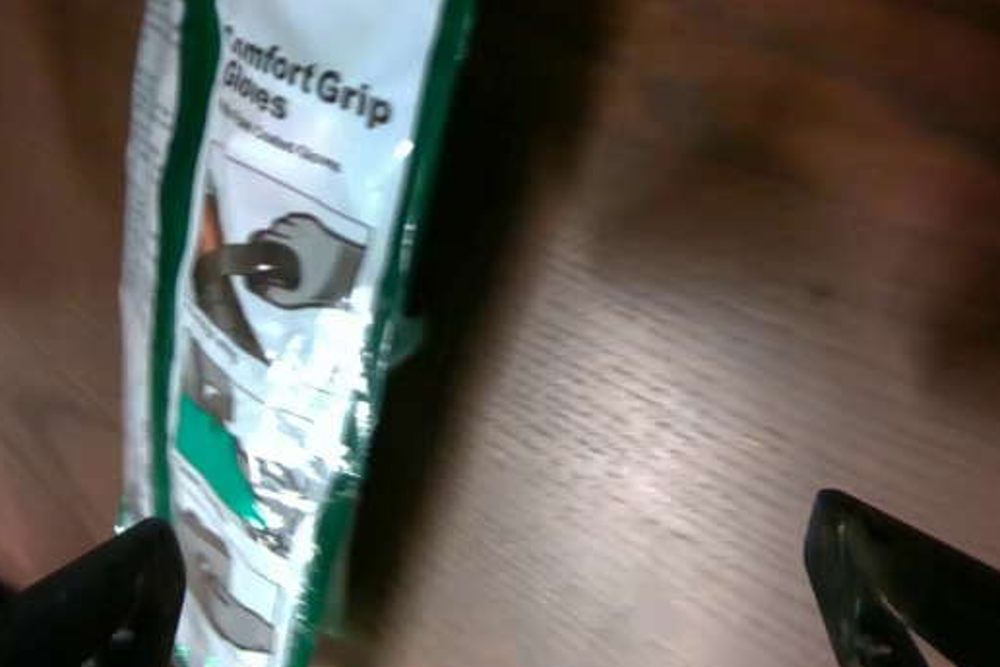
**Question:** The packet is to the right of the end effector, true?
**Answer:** no

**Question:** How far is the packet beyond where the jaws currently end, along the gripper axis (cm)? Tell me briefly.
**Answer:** The axial distance from the jaws to the packet is 5 centimeters.

